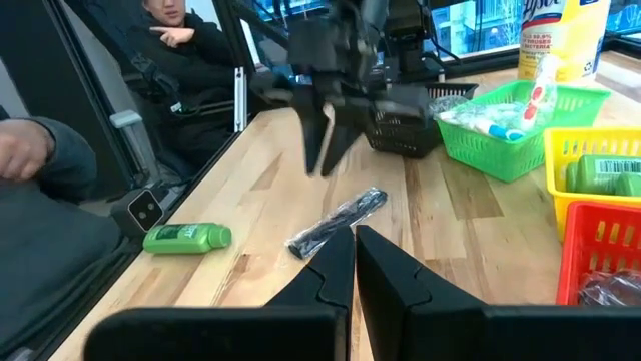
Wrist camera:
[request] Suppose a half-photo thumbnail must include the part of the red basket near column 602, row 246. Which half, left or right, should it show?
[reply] right
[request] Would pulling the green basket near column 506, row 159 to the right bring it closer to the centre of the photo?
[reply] no
